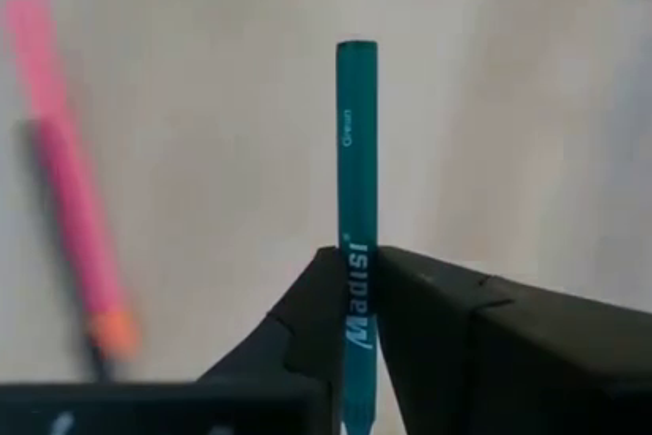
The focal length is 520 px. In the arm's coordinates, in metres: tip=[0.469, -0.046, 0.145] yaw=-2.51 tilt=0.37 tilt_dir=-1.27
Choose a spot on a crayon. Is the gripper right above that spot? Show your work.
Crayon: at (355, 249)
Where the gripper would land: (293, 223)
Error right in the image ≈ -0.003 m
Error up in the image ≈ 0.006 m (measured in the arm's xy plane; from this camera angle, the point appears below the landing spot)
Image right, in the arm's axes = (cos(yaw), sin(yaw)) = (cos(-2.51), sin(-2.51)) = (-0.807, -0.590)
Image up, in the arm's axes = (-sin(yaw), cos(yaw)) = (0.590, -0.807)
Move = error right × image right + error up × image up = -0.003 × (-0.807, -0.590) + 0.006 × (0.590, -0.807) = (0.006, -0.003) m
New position = tip + move = (0.469, -0.046) + (0.006, -0.003) = (0.475, -0.049) m
Length of the move = √(0.006² + (-0.003)²) = 0.007 m
Lined up (within 0.02 m)? 0.007 < 0.02, so yes
